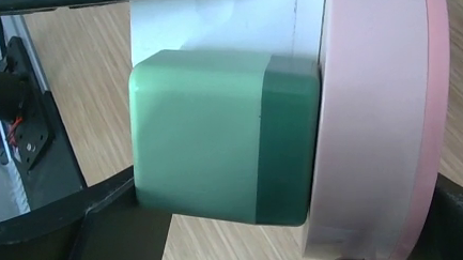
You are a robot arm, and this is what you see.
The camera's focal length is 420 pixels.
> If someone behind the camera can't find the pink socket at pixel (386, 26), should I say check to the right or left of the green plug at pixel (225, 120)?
Right.
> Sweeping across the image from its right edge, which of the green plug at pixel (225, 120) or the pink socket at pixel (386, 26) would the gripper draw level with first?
The pink socket.
